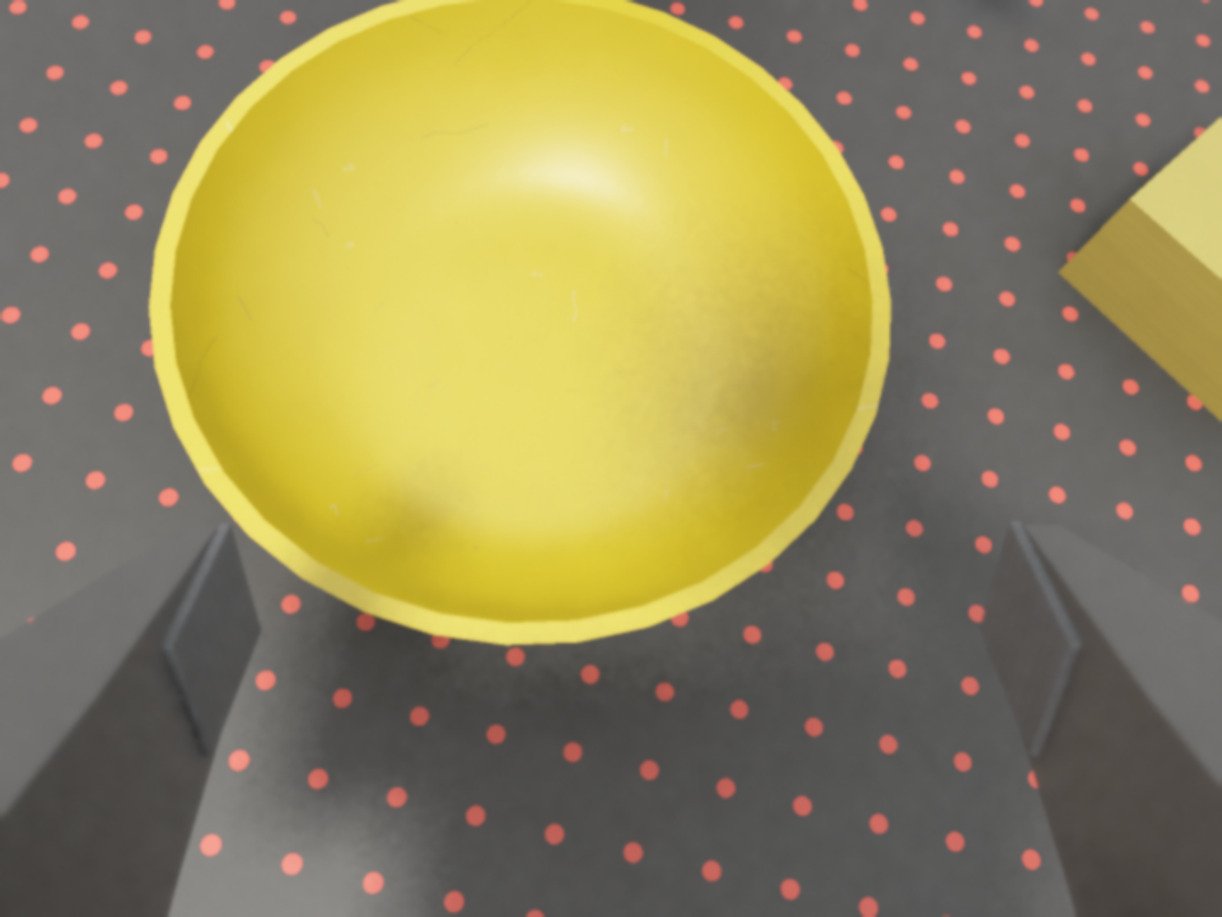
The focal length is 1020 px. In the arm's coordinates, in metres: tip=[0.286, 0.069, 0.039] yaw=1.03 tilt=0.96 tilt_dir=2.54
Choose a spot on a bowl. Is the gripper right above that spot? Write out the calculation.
Bowl: at (520, 316)
Going straight down, the gripper lands at: (577, 677)
Gap right in the picture ≈ -0.012 m
Gap up in the picture ≈ 0.068 m
Picture right, in the arm's axes = (cos(yaw), sin(yaw)) = (cos(1.03), sin(1.03)) = (0.515, 0.857)
Picture up, in the arm's axes = (-sin(yaw), cos(yaw)) = (-0.857, 0.515)
Move = gap right × picture right + gap up × picture up = -0.012 × (0.515, 0.857) + 0.068 × (-0.857, 0.515) = (-0.064, 0.025) m
New position = tip + move = (0.286, 0.069) + (-0.064, 0.025) = (0.222, 0.094) m
Length of the move = √((-0.064)² + 0.025²) = 0.069 m
Lined up (within 0.02 m)? 0.069 ≥ 0.02, so no
